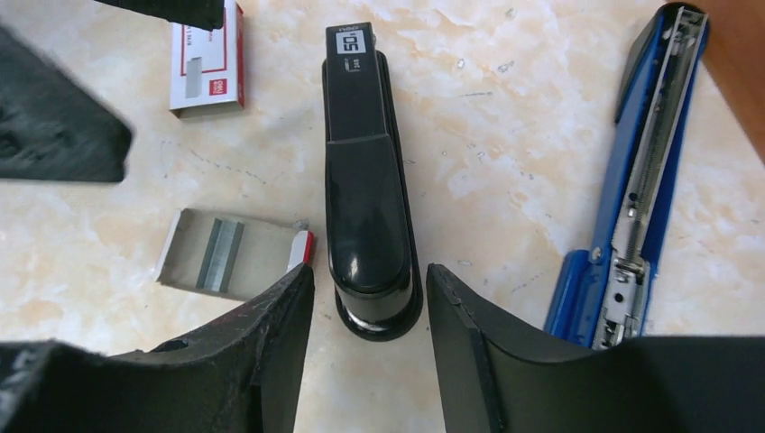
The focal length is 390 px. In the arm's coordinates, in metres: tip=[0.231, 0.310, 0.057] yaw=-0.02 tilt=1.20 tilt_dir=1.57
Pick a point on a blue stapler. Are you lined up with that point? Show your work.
Blue stapler: pixel (598, 308)
Going straight down, the gripper lands at: (372, 272)
Gap right in the image ~ 0.089 m
Gap up in the image ~ -0.012 m
Image right, in the arm's axes = (cos(yaw), sin(yaw)) = (cos(-0.02), sin(-0.02)) = (1.000, -0.020)
Image up, in the arm's axes = (-sin(yaw), cos(yaw)) = (0.020, 1.000)
Move = gap right * image right + gap up * image up = 0.089 * (1.000, -0.020) + (-0.012) * (0.020, 1.000) = (0.089, -0.014) m
Goal = tip + move = (0.231, 0.310) + (0.089, -0.014) = (0.320, 0.296) m
Distance to move = sqrt(0.089**2 + (-0.014)**2) = 0.090 m
Lined up (within 0.02 m)? 0.090 >= 0.02, so no
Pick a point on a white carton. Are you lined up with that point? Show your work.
White carton: pixel (208, 54)
Going straight down, the gripper lands at: (372, 272)
Gap right in the image ~ -0.097 m
Gap up in the image ~ 0.131 m
Image right, in the arm's axes = (cos(yaw), sin(yaw)) = (cos(-0.02), sin(-0.02)) = (1.000, -0.020)
Image up, in the arm's axes = (-sin(yaw), cos(yaw)) = (0.020, 1.000)
Move = gap right * image right + gap up * image up = -0.097 * (1.000, -0.020) + 0.131 * (0.020, 1.000) = (-0.094, 0.133) m
Goal = tip + move = (0.231, 0.310) + (-0.094, 0.133) = (0.137, 0.443) m
Distance to move = sqrt((-0.094)**2 + 0.133**2) = 0.163 m
Lined up (within 0.02 m)? 0.163 >= 0.02, so no
